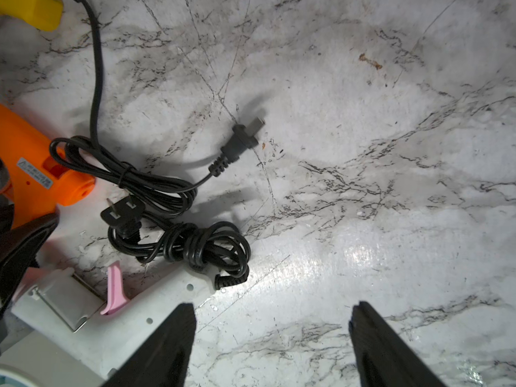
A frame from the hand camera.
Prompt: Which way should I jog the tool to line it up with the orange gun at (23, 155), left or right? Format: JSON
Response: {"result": "left"}

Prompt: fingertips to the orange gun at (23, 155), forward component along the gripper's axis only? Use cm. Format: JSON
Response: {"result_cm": 10.7}

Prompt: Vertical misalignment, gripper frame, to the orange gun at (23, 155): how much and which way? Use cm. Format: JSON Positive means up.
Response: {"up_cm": 2.8}

